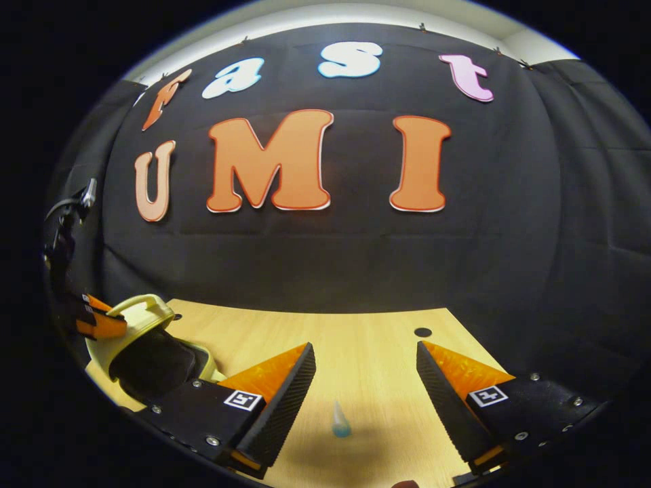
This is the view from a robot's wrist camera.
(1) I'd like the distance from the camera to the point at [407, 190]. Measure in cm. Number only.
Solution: 53.8
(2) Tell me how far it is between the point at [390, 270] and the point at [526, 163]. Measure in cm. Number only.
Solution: 62.3
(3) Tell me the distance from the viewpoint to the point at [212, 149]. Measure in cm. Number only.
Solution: 52.7
